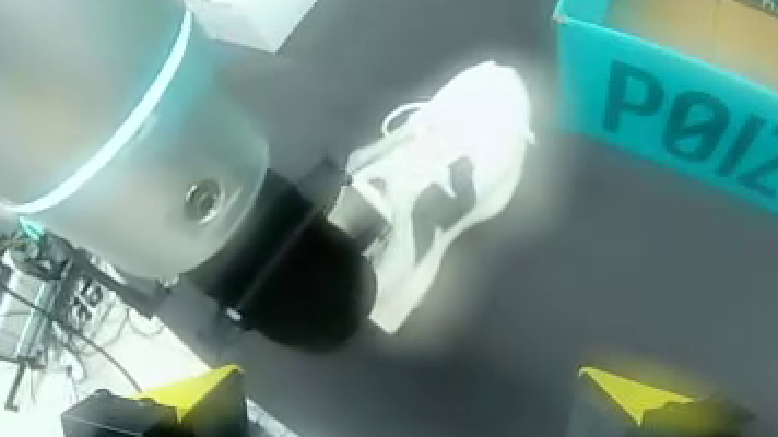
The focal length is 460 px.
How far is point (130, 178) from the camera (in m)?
0.118
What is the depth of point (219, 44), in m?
0.672
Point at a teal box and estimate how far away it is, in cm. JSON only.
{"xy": [641, 95], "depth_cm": 34.1}
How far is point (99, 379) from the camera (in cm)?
142.4
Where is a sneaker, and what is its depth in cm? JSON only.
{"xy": [442, 171], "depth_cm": 38.0}
